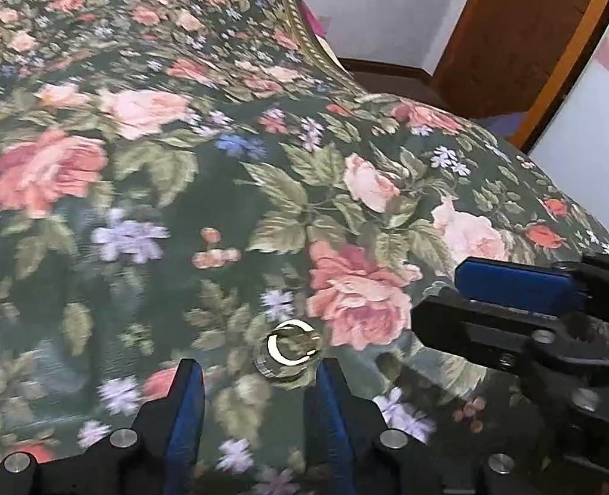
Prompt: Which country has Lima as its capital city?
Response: Peru

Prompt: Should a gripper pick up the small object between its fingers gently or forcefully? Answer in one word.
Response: Gently

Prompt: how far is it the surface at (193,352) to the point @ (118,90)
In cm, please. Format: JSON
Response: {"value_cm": 16.6}

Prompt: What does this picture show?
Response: Dark gripper fingers reach toward a small, shiny ring-shaped object lying on a dark green surface covered in a floral pattern.

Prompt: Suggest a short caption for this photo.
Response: Gripper approaching a shiny ring

